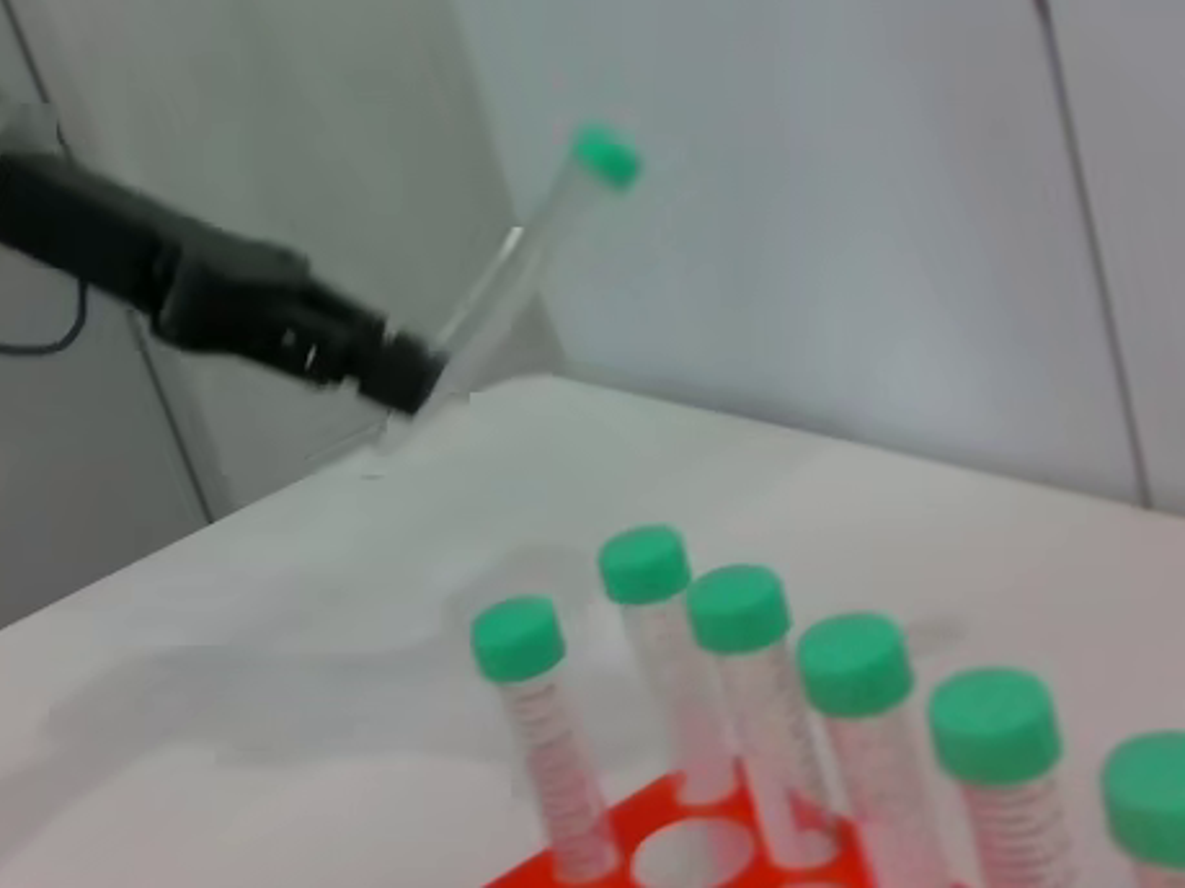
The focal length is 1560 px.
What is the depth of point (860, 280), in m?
0.652
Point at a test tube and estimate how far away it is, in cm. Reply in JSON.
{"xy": [517, 631], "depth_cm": 33.8}
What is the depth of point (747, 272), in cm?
72.1
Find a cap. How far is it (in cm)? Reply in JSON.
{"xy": [992, 718], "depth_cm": 25.9}
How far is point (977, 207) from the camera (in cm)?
57.8
